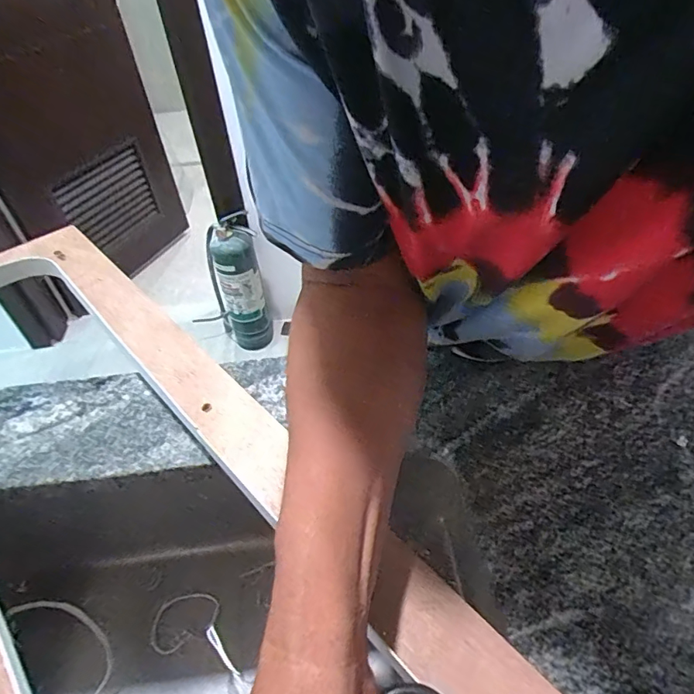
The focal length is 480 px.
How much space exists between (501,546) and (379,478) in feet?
0.35

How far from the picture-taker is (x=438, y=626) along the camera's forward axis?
0.26 meters

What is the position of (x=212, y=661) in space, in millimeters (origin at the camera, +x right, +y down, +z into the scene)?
(-127, 296, 454)

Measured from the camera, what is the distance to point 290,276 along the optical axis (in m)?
1.95

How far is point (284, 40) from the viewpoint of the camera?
207mm

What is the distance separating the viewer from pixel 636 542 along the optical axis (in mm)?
296

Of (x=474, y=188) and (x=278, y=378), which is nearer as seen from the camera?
(x=474, y=188)

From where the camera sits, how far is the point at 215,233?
1385 millimetres

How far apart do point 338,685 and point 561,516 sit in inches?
7.50

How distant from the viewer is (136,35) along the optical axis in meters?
1.98

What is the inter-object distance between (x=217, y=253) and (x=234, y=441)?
1.19 m

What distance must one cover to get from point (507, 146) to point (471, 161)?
17 millimetres

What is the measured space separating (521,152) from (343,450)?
16.1cm

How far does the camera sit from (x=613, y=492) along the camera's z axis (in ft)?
1.05

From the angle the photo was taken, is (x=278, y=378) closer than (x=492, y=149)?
No

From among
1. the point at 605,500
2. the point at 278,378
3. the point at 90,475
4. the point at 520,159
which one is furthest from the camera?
the point at 278,378

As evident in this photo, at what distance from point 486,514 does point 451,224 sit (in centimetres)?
18.9

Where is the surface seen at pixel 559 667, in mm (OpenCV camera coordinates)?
(112, 168, 253)

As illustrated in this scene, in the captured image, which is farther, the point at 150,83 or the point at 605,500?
the point at 150,83

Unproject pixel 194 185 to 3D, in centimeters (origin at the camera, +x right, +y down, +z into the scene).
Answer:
(-80.9, -85.9, 256.2)

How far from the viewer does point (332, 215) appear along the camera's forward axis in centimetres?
26.5

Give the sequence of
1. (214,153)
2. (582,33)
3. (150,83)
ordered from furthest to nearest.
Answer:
1. (150,83)
2. (214,153)
3. (582,33)

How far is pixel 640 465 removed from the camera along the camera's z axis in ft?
1.09
